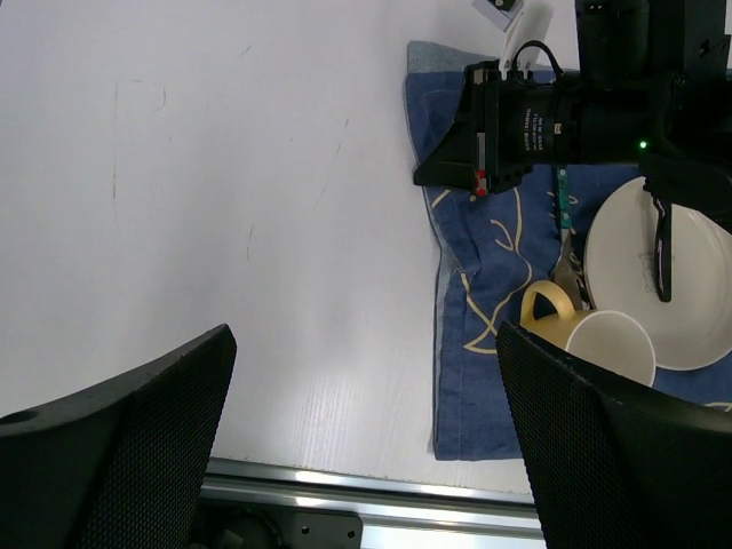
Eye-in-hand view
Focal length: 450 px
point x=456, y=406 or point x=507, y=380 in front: point x=507, y=380
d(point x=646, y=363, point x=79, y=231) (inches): 19.2
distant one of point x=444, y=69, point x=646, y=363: point x=444, y=69
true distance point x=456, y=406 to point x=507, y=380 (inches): 11.5
